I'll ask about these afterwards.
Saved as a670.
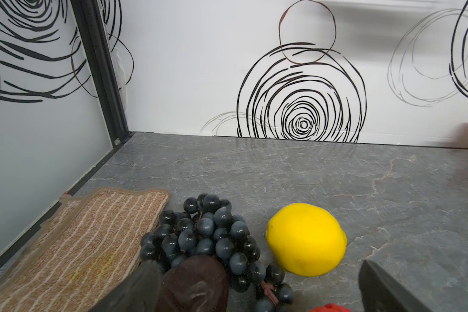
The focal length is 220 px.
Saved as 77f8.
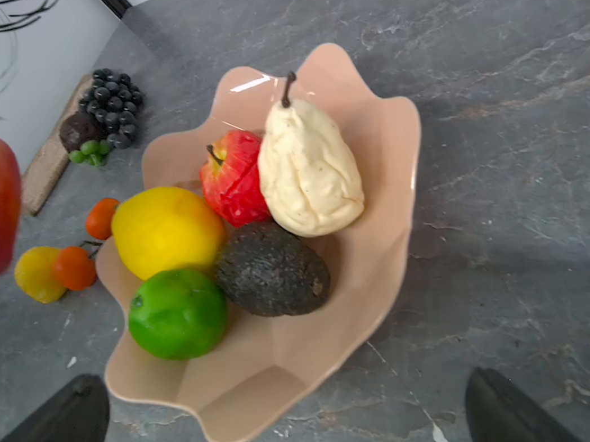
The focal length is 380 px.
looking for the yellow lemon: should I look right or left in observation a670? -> Right.
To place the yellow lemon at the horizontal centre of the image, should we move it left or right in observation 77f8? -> Right.
